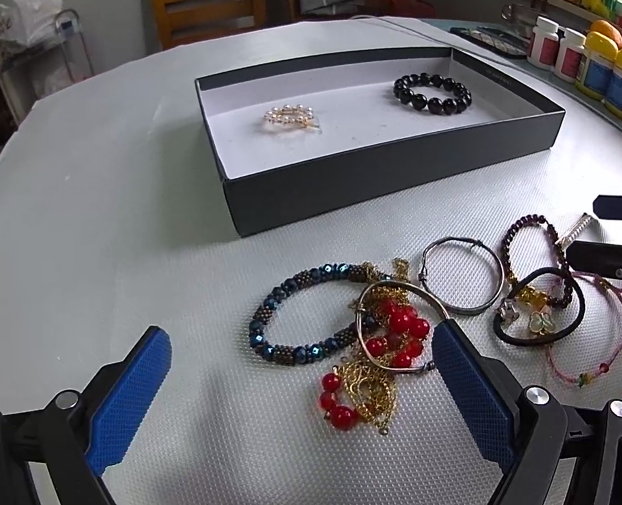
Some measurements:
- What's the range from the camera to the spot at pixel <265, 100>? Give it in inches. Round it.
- 12 in or so.
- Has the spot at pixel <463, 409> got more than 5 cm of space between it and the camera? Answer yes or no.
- Yes.
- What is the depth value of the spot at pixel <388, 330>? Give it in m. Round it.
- Roughly 0.15 m from the viewpoint.
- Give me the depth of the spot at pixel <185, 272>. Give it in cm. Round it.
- Close to 18 cm.
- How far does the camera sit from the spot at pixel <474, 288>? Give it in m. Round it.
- It's 0.16 m away.
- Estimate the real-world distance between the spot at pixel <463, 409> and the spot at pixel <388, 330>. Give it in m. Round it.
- 0.06 m
